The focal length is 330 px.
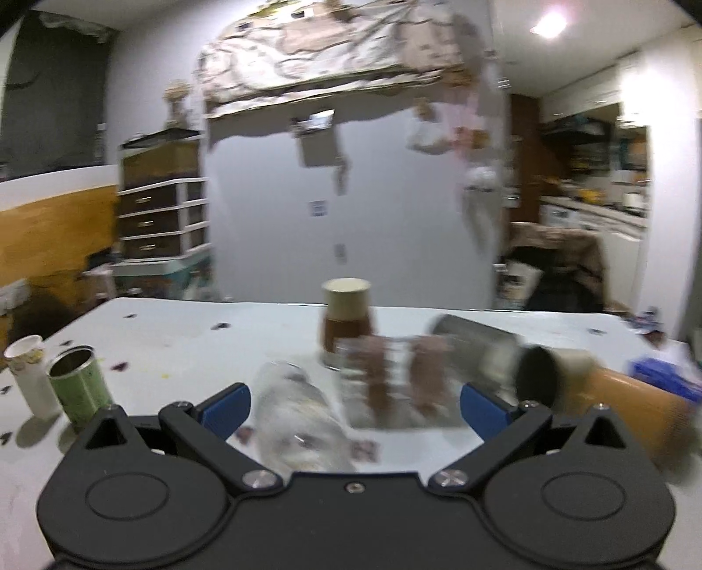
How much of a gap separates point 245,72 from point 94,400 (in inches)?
46.45

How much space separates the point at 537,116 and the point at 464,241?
257.5 cm

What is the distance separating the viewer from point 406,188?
1.077m

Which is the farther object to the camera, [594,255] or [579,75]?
[579,75]

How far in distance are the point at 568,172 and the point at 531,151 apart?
1.530ft

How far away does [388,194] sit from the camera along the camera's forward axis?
3.586 ft

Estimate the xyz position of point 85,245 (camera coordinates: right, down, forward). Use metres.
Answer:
(-1.185, -0.259, 1.035)

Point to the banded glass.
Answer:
(395, 379)

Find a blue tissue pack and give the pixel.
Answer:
(663,377)

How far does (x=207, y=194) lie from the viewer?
1167 millimetres

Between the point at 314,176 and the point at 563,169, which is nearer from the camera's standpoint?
the point at 314,176

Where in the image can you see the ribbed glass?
(299,421)

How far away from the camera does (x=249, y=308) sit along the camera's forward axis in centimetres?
60.7

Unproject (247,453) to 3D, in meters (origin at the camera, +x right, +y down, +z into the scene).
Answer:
(-0.105, 0.140, 0.275)

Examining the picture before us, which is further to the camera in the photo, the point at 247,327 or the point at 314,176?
the point at 314,176

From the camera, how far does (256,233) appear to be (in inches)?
47.60

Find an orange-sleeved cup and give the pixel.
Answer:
[632,412]

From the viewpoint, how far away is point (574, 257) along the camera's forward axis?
1023mm

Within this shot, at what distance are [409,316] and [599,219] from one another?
2095 mm

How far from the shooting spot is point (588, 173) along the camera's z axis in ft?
7.781

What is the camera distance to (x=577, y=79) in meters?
1.658
